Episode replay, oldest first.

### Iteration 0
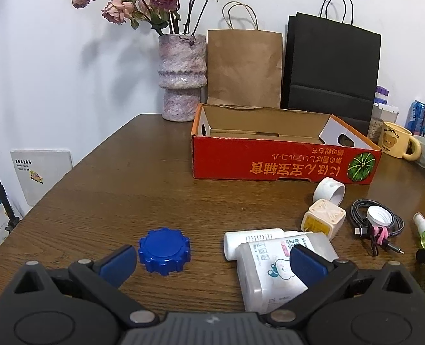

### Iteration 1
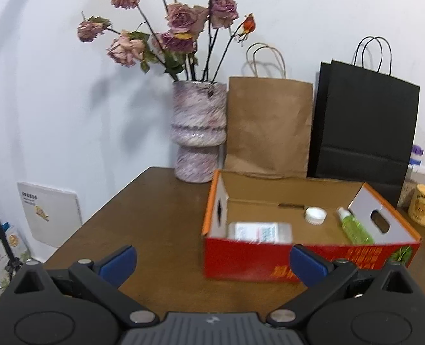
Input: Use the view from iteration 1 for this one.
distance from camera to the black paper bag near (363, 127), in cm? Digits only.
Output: 45.1
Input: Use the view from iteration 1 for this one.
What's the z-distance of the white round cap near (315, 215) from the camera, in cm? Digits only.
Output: 41.8

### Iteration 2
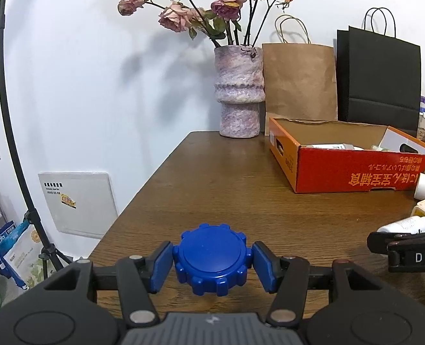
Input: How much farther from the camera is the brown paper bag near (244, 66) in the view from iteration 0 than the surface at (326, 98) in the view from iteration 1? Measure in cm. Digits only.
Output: 12.9
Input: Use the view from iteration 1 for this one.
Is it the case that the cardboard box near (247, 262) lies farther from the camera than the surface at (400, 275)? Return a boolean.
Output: True

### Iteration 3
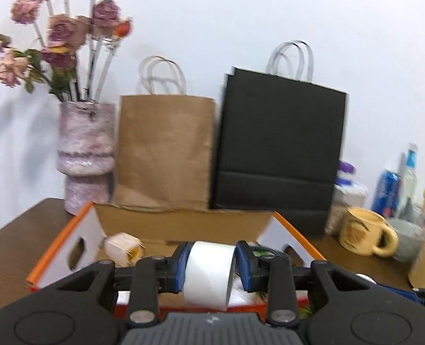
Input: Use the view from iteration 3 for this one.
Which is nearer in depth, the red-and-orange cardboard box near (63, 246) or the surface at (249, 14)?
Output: red-and-orange cardboard box near (63, 246)
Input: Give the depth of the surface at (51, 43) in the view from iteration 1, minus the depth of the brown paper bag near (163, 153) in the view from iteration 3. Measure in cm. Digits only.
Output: 14.2
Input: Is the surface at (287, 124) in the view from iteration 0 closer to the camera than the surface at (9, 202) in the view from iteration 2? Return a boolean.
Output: True
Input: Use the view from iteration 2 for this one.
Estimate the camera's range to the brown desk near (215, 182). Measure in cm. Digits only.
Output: 37.5
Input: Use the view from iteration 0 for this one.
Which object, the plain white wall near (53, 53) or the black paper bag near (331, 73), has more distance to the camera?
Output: plain white wall
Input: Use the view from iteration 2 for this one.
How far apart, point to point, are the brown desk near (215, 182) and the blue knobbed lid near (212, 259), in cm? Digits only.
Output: 24.6
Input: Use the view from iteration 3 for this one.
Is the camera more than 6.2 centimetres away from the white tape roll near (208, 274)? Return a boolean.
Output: True
